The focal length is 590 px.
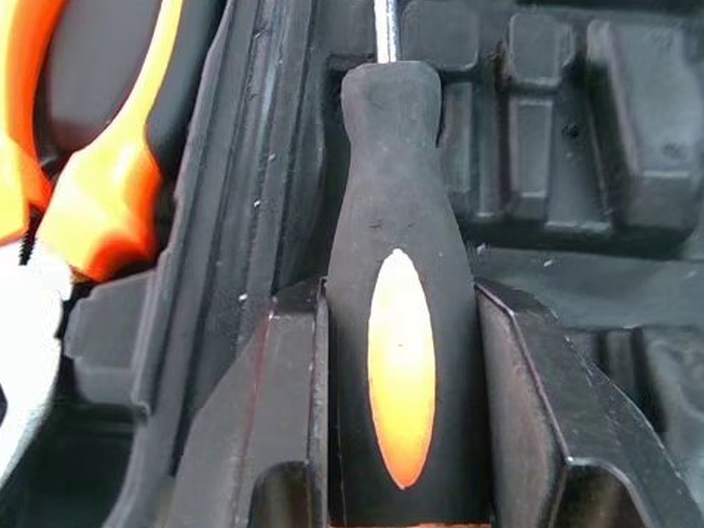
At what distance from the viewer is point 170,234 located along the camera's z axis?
0.105 meters

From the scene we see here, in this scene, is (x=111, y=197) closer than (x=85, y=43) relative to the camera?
Yes

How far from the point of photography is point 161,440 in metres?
0.092

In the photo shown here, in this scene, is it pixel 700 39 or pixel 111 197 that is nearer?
pixel 111 197

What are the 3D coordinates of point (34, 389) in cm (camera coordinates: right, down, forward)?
(-5.4, 2.1, 9.8)

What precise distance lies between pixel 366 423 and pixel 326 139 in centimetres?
6.6

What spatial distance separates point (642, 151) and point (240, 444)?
10.1cm

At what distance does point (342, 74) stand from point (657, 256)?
0.261 feet

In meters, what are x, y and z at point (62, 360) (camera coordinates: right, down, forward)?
(-0.051, 0.017, 0.101)

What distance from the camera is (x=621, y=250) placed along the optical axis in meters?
0.126

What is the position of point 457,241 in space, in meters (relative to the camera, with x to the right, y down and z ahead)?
(0.015, -0.003, 0.085)

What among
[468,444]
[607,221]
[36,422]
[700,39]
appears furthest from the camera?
[700,39]

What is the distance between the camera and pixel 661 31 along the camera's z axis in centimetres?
13.0

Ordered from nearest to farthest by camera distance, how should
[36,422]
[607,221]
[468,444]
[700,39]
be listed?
[468,444] → [36,422] → [607,221] → [700,39]

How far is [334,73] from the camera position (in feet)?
0.422

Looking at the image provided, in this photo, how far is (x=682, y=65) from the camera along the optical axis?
0.417ft

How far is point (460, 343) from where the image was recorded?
0.257 feet

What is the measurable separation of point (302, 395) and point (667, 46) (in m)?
0.118

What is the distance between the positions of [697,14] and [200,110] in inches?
5.24

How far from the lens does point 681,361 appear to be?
0.104 metres

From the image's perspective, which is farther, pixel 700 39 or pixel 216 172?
pixel 700 39

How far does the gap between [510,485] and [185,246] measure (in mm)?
67

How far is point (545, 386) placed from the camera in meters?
0.063
